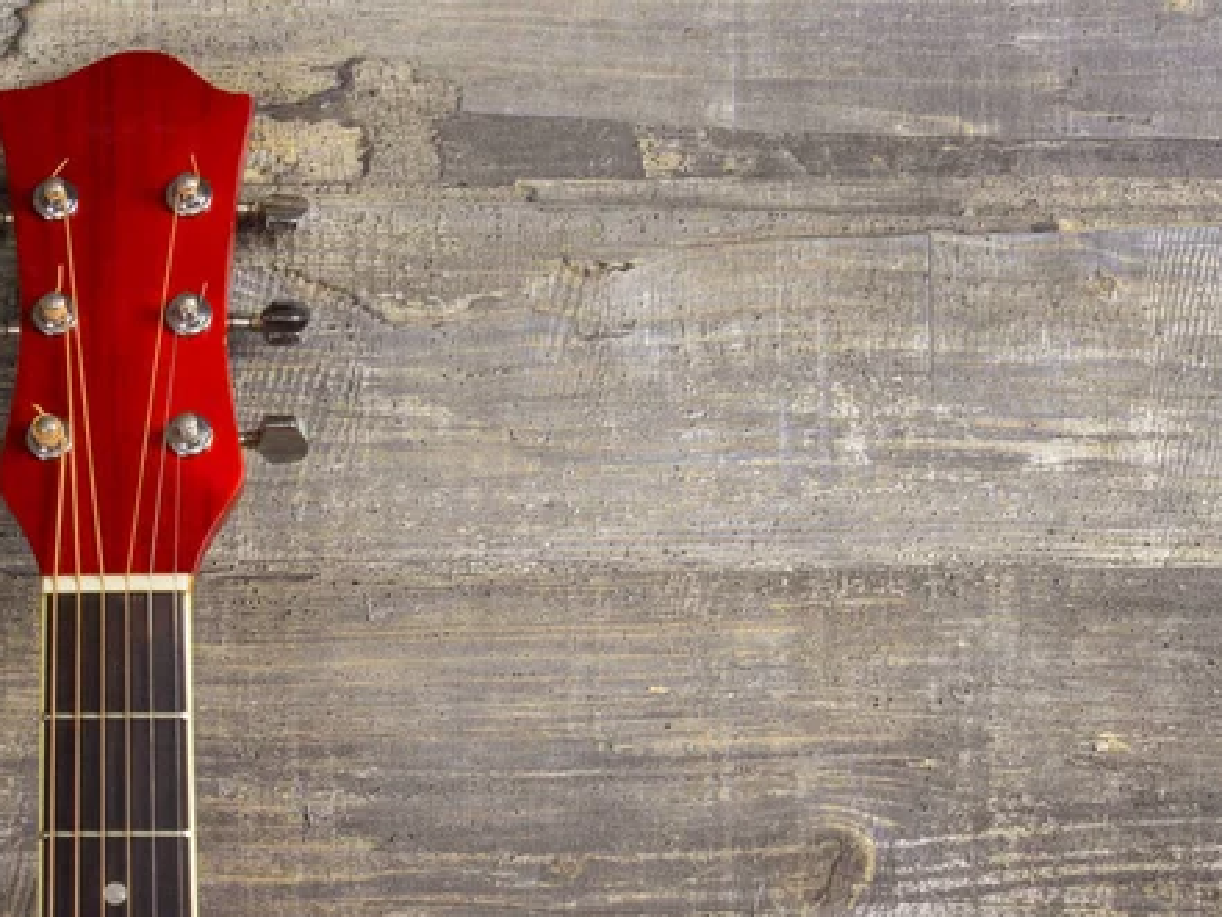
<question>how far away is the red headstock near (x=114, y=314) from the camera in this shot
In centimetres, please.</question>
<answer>Approximately 78.7 cm.</answer>
